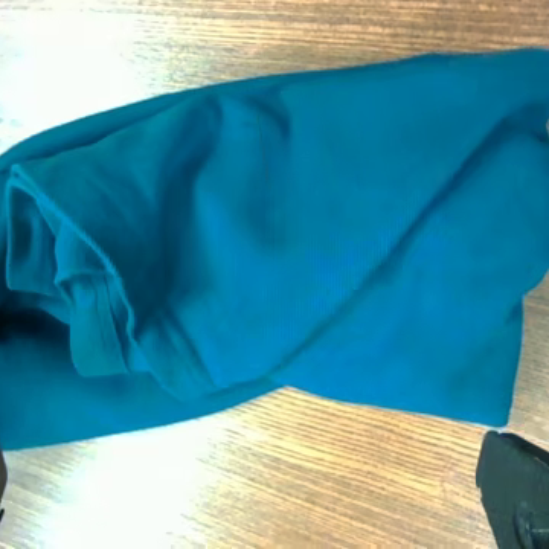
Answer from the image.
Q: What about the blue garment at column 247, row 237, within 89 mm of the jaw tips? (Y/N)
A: N.
